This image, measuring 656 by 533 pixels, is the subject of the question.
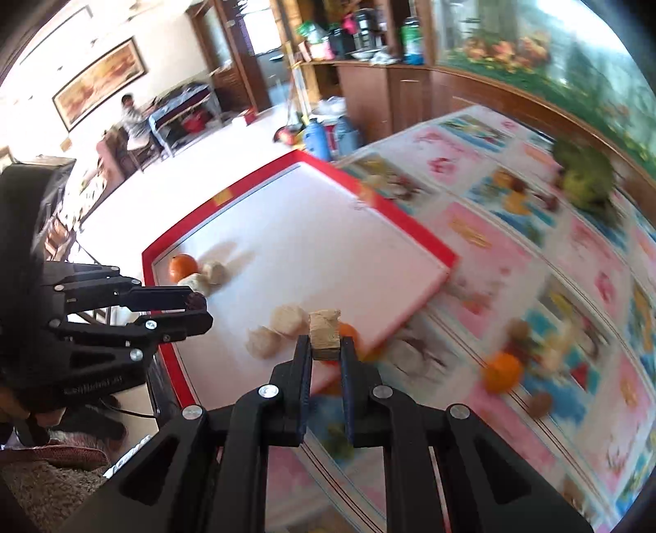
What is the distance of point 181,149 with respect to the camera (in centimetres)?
281.1

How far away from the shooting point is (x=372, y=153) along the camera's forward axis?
0.336 meters

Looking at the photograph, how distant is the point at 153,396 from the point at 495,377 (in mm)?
285

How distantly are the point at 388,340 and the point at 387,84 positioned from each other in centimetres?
142.2

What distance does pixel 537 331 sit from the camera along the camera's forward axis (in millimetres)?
165

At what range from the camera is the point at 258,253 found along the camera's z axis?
260mm

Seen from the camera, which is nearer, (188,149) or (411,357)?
(411,357)

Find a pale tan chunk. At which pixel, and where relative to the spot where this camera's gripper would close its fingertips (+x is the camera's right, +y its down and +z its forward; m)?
[325, 334], offset (-0.001, -0.008, -0.006)

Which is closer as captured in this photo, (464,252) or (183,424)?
(183,424)

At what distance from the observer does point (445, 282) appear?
21.5 cm

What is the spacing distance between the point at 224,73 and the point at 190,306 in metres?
4.326

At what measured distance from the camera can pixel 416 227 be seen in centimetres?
22.4

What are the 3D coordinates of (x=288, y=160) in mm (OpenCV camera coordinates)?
(-51, -161, 321)

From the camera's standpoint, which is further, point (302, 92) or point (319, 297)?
point (302, 92)

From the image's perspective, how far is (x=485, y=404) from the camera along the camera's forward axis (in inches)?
5.81

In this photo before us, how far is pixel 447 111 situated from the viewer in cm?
103.0

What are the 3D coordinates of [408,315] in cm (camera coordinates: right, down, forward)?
(6.5, 2.9, 18.7)

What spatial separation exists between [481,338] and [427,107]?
143.0cm
